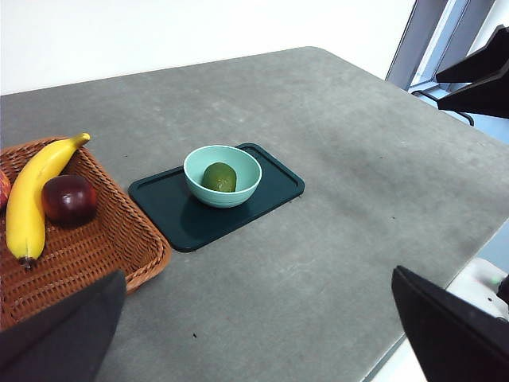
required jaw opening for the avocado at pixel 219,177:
5.2 centimetres
